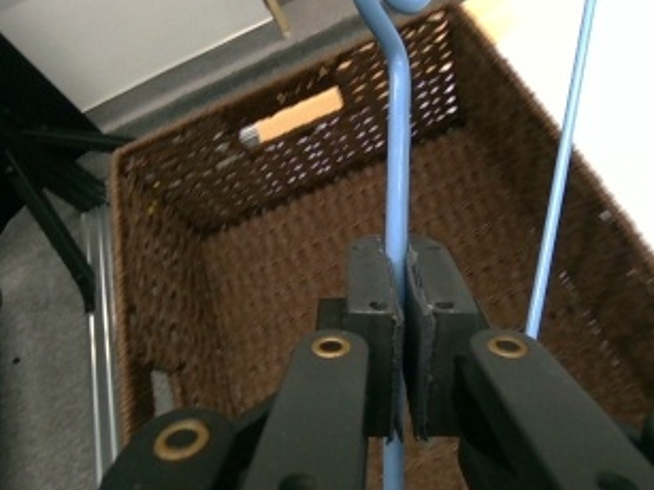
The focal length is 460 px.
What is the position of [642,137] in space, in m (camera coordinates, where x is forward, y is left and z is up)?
(0.341, -0.240, 0.082)

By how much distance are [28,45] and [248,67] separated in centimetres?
57.5

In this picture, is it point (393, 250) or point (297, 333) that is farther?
point (297, 333)

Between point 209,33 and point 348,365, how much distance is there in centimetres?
150.2

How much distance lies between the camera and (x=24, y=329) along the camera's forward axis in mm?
1007

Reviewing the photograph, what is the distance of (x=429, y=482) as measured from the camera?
0.28 metres

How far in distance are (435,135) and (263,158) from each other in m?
0.15

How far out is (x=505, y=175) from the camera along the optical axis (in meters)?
0.35

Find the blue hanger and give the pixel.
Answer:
[397, 152]

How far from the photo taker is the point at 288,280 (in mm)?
372

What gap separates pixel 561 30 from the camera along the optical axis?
406mm

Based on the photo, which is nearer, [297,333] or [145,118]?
[297,333]

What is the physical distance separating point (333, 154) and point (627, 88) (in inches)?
9.59

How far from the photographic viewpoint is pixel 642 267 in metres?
0.20

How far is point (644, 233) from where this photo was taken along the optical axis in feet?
1.02

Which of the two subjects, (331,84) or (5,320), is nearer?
(331,84)

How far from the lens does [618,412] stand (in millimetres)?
267

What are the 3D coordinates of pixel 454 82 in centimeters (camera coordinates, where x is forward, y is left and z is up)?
(35.7, -10.0, 12.7)
